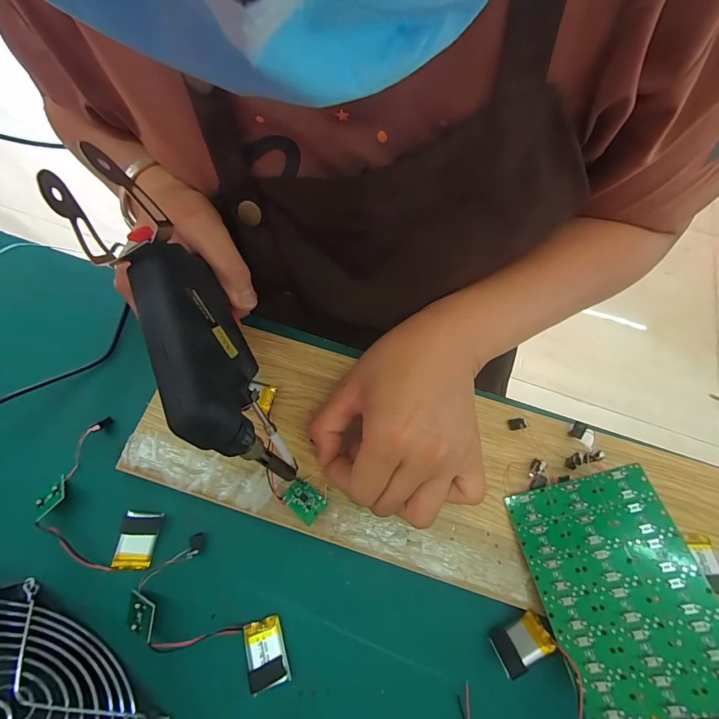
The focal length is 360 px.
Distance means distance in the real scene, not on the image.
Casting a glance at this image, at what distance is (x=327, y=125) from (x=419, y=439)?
18.8 centimetres

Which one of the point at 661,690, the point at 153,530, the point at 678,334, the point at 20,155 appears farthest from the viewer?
the point at 678,334

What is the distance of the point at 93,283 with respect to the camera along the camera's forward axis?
1.215 ft

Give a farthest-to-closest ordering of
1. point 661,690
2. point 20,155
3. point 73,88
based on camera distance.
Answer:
point 20,155
point 73,88
point 661,690

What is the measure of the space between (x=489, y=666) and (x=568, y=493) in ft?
0.355

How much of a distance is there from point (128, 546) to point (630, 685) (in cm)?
27.7

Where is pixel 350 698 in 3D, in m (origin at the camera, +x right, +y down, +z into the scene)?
(-0.005, 0.192, 0.205)

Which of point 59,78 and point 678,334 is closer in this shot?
point 59,78

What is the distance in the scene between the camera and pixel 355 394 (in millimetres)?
212

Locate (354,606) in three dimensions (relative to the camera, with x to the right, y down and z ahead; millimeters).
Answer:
(-3, 149, 219)

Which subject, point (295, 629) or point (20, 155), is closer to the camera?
point (295, 629)

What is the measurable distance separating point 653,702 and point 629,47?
29.7 cm

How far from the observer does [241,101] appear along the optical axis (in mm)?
202

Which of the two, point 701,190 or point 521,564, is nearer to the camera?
point 521,564

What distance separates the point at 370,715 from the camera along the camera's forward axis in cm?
20.3

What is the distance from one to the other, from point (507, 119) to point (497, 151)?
0.014m

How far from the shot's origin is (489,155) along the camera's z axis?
0.627ft

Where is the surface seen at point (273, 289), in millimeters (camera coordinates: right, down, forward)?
(-69, -56, 290)

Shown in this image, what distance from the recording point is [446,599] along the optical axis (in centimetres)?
22.4

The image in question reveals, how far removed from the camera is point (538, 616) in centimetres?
20.7

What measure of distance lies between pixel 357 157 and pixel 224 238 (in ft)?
0.318

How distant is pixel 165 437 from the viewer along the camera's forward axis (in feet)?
0.788

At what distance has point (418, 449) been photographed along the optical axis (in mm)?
187
